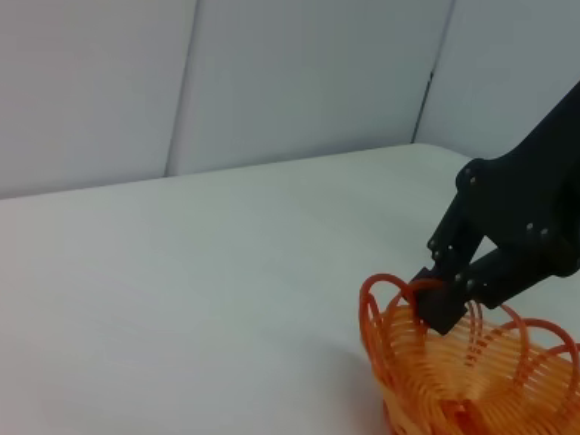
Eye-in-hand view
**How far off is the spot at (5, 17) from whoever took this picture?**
451 millimeters

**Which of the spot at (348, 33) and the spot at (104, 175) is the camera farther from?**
The spot at (348, 33)

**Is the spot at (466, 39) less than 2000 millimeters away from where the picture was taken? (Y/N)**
Y

